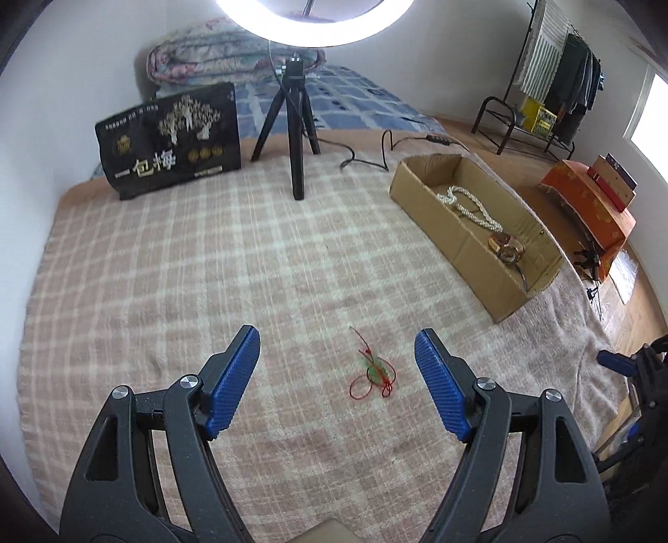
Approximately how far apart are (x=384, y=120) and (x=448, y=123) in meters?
1.480

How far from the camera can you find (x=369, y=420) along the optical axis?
0.642ft

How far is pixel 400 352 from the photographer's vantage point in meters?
0.239

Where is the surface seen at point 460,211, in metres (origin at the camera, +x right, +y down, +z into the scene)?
(0.205, -0.085, 0.380)

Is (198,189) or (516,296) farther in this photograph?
(198,189)

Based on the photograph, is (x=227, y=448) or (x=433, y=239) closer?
(x=227, y=448)

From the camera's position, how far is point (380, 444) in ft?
0.598

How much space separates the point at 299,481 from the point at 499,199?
1.562 ft

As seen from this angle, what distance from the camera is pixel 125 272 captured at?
244 mm

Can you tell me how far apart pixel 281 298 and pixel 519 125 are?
2245 millimetres

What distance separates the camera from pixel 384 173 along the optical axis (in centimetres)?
42.7

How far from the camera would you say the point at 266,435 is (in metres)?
0.177

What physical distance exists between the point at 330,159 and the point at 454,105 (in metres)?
1.926

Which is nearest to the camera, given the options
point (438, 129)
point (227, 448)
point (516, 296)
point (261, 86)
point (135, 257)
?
point (227, 448)

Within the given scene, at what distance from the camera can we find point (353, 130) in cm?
52.3

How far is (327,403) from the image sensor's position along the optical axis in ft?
0.662

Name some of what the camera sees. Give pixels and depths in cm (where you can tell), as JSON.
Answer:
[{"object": "blue patterned sheet", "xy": [346, 100], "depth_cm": 73.2}, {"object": "bed", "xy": [208, 259], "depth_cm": 27.5}, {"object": "folded floral quilt", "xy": [196, 58]}, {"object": "pink-and-white checked blanket", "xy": [166, 292], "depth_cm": 24.1}, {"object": "small black tripod", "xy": [292, 125], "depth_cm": 31.6}, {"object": "wooden floor", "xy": [501, 154], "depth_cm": 152.5}]

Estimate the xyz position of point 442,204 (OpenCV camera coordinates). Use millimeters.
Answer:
(131, -72, 288)
